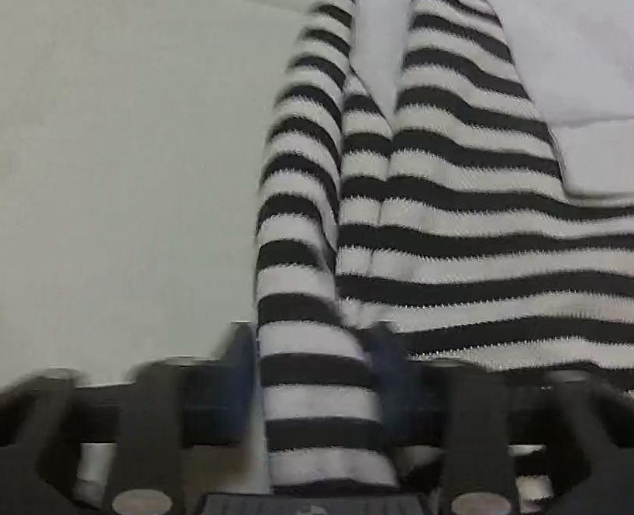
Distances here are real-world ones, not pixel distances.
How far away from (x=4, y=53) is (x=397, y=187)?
16.7 cm

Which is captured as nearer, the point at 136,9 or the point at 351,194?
the point at 351,194

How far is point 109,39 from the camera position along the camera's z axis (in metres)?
0.202

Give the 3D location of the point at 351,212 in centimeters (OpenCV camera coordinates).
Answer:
(1.0, -1.3, 16.7)

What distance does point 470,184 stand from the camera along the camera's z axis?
0.556 feet

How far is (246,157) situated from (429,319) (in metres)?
0.076

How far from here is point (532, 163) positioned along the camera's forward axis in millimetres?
173

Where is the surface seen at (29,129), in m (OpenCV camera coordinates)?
(-0.104, -0.044, 0.187)

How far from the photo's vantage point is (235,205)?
174mm

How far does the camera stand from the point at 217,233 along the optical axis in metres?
0.170

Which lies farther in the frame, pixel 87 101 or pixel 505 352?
pixel 87 101

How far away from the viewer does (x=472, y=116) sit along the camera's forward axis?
0.178 meters

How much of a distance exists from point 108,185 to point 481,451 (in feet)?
0.476

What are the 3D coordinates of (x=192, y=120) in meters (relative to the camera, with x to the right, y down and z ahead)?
(-0.042, -0.045, 0.186)

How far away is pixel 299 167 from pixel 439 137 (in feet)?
0.146

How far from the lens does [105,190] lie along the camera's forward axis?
0.580ft

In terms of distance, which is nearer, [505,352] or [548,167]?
[505,352]

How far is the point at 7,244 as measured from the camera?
0.557 feet

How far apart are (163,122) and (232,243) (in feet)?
0.169

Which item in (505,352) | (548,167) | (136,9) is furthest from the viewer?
(136,9)

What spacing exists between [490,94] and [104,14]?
0.153 m

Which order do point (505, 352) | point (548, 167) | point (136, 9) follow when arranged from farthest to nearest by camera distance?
point (136, 9), point (548, 167), point (505, 352)

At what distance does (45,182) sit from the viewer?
0.585 feet
